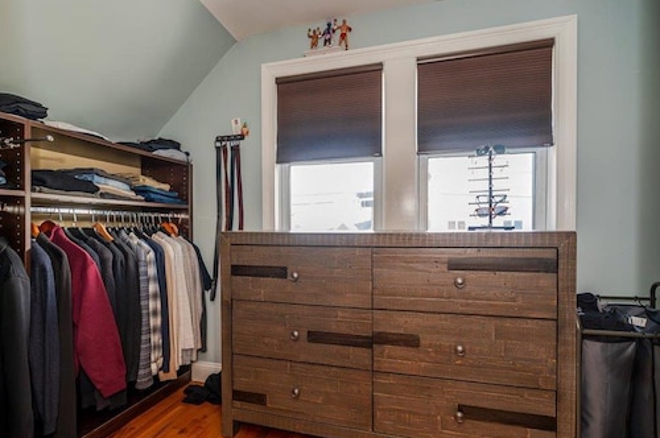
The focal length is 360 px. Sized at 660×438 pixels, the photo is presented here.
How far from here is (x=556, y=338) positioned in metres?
1.34

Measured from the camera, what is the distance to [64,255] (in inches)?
61.2

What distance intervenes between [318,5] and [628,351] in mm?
2301

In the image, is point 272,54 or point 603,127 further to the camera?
point 272,54

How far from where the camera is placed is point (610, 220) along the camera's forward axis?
1861mm

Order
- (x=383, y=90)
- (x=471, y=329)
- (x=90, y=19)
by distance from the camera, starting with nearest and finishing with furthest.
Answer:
(x=471, y=329)
(x=90, y=19)
(x=383, y=90)

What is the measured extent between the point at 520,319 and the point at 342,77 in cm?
168

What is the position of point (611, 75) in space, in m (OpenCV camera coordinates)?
(1.42, -0.72, 1.87)

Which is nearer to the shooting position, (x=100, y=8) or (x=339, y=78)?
(x=100, y=8)

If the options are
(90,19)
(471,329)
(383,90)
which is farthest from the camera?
(383,90)

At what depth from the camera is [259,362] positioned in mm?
1693

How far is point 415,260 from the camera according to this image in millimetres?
1490

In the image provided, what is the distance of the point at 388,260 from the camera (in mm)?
1521

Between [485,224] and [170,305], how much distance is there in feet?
6.07

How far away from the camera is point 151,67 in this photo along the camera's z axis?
2.13m

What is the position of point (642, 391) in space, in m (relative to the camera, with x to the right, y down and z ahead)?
(1.28, 0.71, 1.48)

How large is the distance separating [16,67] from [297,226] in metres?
1.62

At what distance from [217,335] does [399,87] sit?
6.53ft

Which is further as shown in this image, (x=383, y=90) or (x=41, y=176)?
(x=383, y=90)

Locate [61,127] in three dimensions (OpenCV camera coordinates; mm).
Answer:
(-1240, -420, 1661)

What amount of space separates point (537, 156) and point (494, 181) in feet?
0.84

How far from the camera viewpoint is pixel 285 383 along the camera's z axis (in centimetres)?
165

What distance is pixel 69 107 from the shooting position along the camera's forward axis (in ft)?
6.34
